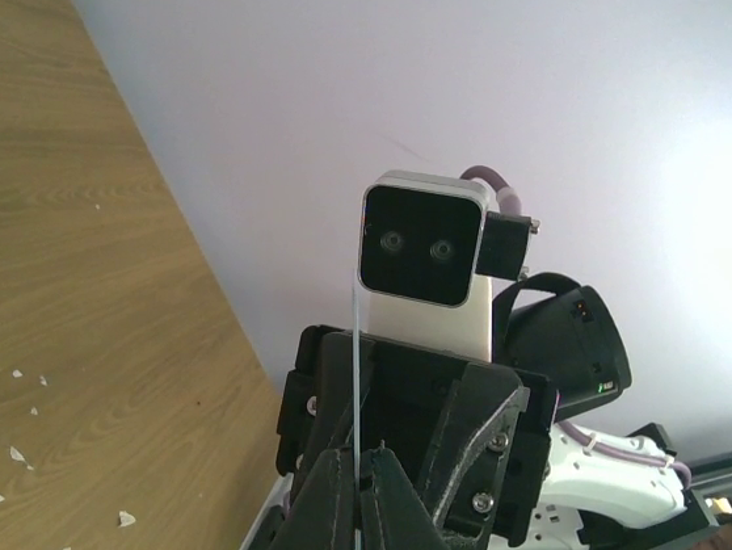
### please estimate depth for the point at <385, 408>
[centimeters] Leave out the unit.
19.0

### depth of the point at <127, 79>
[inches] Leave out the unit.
28.6

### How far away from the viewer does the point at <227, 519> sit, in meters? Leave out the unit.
0.536

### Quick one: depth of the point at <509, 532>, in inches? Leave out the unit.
7.4

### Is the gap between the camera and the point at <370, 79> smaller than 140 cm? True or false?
true

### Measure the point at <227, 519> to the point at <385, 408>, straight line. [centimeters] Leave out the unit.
43.4

